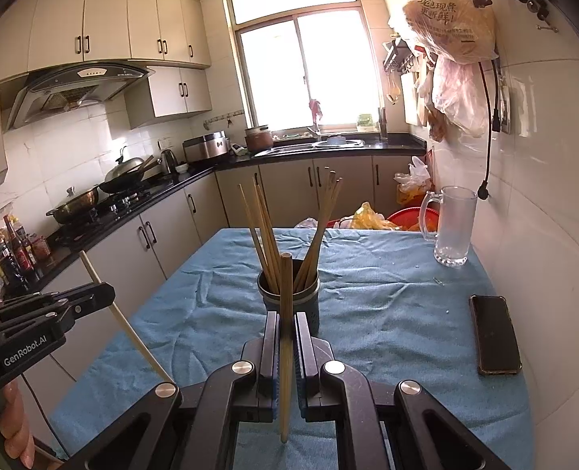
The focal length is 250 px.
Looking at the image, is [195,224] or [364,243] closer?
[364,243]

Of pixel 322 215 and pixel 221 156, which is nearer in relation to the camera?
pixel 322 215

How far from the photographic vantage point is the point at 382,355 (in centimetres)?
29.1

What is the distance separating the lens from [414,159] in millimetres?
1091

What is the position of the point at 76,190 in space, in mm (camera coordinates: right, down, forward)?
(-1313, -314, 1085)

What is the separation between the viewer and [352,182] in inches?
58.11

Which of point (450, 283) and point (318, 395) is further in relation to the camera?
point (450, 283)

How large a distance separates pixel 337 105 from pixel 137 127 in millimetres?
1602

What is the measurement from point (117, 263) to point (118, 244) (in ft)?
0.29

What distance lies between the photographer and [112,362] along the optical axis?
30.5 cm

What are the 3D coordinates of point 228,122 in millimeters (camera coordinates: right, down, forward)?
(-542, -1038, 2037)

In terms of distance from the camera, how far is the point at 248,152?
6.466ft

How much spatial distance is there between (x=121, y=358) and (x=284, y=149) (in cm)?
171.2

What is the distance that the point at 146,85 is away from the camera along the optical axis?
4.164ft

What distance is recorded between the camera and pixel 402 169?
133.4 centimetres

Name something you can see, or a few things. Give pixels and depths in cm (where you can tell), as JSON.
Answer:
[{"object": "dark round holder", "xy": [308, 299], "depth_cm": 30.0}, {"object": "black phone", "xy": [495, 335]}, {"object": "glass mug", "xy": [453, 227]}]

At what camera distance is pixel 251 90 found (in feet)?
6.39

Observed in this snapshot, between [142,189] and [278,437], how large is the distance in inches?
61.26
